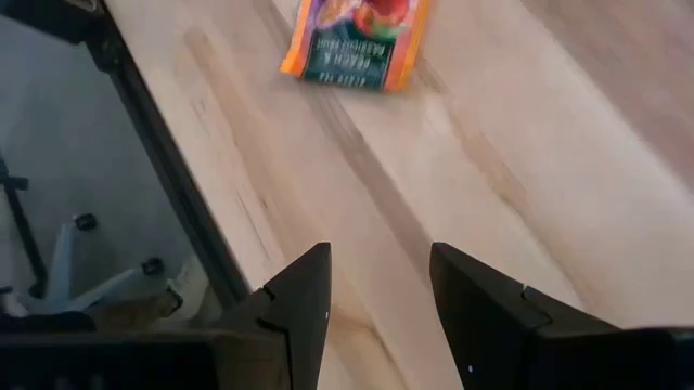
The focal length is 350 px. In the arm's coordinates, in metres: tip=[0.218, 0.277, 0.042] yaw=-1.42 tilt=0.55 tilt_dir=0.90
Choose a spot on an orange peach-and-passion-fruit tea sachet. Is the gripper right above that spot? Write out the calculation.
Orange peach-and-passion-fruit tea sachet: at (358, 36)
Going straight down, the gripper lands at: (421, 239)
Error right in the picture ≈ -0.029 m
Error up in the picture ≈ 0.096 m
Picture right, in the arm's axes = (cos(yaw), sin(yaw)) = (cos(-1.42), sin(-1.42)) = (0.150, -0.989)
Picture up, in the arm's axes = (-sin(yaw), cos(yaw)) = (0.989, 0.150)
Move = error right * picture right + error up * picture up = -0.029 * (0.150, -0.989) + 0.096 * (0.989, 0.150) = (0.091, 0.043) m
Target = tip + move = (0.218, 0.277) + (0.091, 0.043) = (0.309, 0.320) m
Length of the move = sqrt(0.091^2 + 0.043^2) = 0.101 m
Lined up (within 0.02 m)? 0.101 >= 0.02, so no
